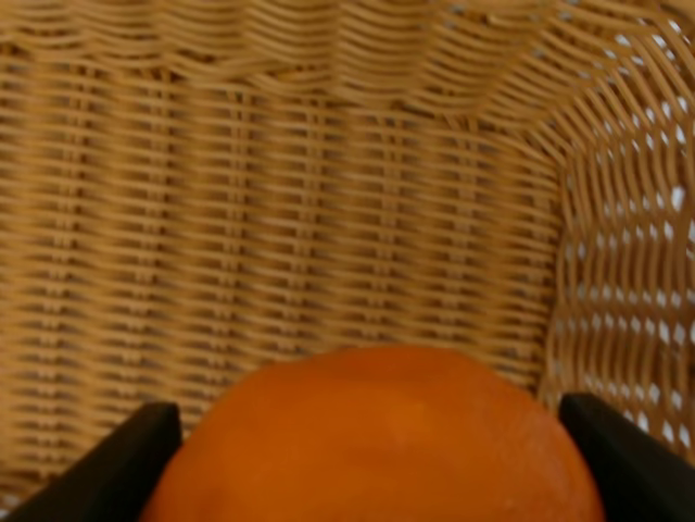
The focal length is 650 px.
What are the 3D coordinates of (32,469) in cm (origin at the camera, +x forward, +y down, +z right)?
(22.6, 6.9, -10.8)

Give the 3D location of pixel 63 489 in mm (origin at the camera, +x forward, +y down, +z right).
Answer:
(87, 29, -37)

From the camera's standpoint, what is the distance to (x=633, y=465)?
92mm

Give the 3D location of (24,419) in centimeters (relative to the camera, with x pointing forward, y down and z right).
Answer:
(22.4, 5.2, -10.9)

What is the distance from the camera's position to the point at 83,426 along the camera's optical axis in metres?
0.226

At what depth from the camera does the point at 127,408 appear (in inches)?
8.94

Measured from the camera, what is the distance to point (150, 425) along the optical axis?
106 mm

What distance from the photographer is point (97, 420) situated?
0.227m

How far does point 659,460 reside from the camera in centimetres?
9.1

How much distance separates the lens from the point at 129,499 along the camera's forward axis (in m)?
0.098

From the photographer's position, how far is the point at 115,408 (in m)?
0.227

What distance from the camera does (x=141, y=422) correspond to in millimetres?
106
